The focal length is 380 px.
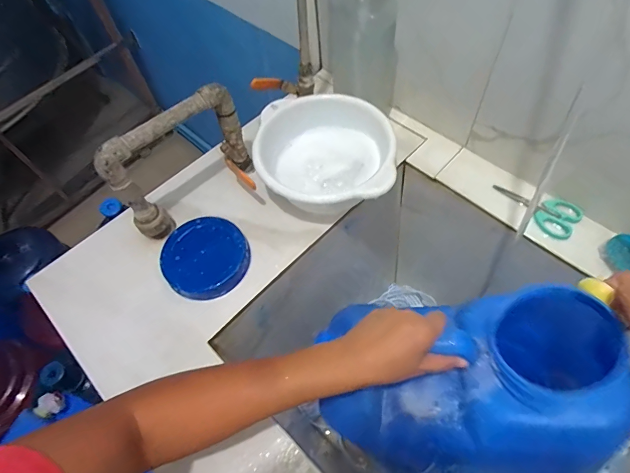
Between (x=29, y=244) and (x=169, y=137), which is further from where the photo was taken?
(x=29, y=244)

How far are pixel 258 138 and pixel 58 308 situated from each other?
0.375 metres

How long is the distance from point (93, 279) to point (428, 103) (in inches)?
23.54

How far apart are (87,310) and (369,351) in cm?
41.9

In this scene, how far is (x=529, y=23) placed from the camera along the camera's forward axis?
1.466 feet

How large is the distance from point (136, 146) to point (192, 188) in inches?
6.74

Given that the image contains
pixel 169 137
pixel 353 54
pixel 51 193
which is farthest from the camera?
pixel 51 193

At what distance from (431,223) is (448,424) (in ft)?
1.844

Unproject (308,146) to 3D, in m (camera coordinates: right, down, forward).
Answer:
(-0.010, -0.147, 0.629)

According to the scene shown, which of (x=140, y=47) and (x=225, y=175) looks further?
(x=140, y=47)

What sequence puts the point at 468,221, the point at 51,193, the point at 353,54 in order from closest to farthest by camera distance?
the point at 353,54 < the point at 468,221 < the point at 51,193

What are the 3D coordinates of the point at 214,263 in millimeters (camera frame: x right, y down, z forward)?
(-137, 37, 531)

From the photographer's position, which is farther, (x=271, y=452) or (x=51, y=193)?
(x=51, y=193)

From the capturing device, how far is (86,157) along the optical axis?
73.86 inches

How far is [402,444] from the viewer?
1.423ft

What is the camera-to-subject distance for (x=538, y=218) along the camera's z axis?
553mm

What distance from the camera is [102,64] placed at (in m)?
1.596

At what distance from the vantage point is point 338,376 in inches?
14.41

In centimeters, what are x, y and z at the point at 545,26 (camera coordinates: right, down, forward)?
(26.6, -24.1, 43.3)

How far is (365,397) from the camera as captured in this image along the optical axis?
0.442 meters

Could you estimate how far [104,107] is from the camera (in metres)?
1.790

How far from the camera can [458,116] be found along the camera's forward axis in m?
0.617

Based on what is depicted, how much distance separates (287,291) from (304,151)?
0.226m
